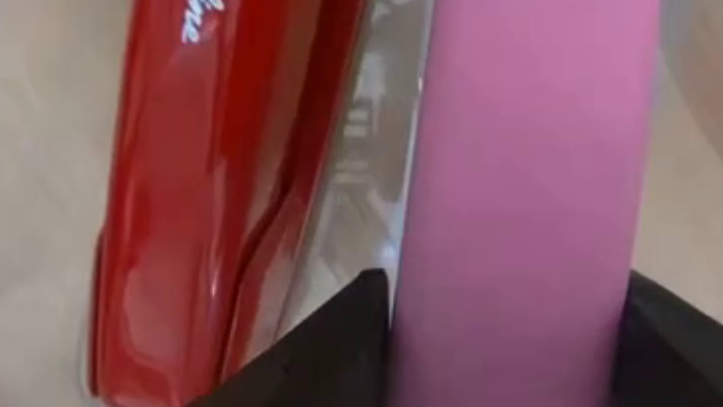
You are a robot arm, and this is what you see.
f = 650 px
Let me know the depth of the red stapler at [247, 84]. Report lengths in cm.
It's roughly 13.1 centimeters from the lens.
What distance separates the pink stapler at [533, 122] from the camera? Report lengths in cm.
The camera is 8.7 centimeters from the pink stapler at [533, 122].
Who's closer to the camera, the spot at [62, 94] or the spot at [104, 388]?
the spot at [104, 388]
closer to camera: the spot at [674, 12] or the spot at [78, 181]?
Going with the spot at [674, 12].
In this picture, how far from the camera is the spot at [76, 406]? Report lengths in cm.
I'd say 22.7 centimeters.
